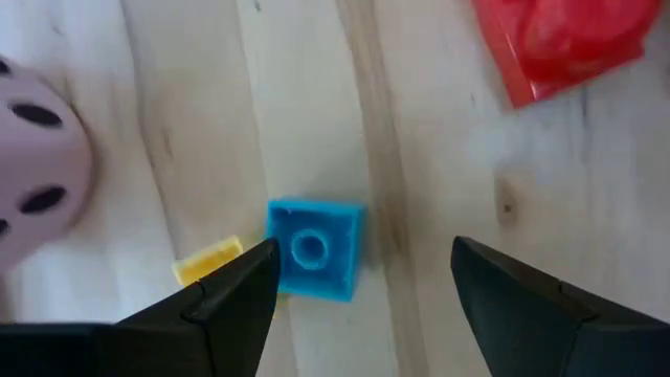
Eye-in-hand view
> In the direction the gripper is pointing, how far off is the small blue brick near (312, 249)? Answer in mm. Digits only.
8
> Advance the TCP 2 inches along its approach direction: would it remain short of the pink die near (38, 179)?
no
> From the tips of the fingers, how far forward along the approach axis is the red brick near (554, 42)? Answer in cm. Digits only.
0.6
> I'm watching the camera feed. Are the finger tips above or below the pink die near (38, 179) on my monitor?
below
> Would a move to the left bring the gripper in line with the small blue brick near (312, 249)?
yes
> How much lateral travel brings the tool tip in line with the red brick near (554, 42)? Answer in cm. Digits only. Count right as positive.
5.0
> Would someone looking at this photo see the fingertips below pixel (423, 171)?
yes
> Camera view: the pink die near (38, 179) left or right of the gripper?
left
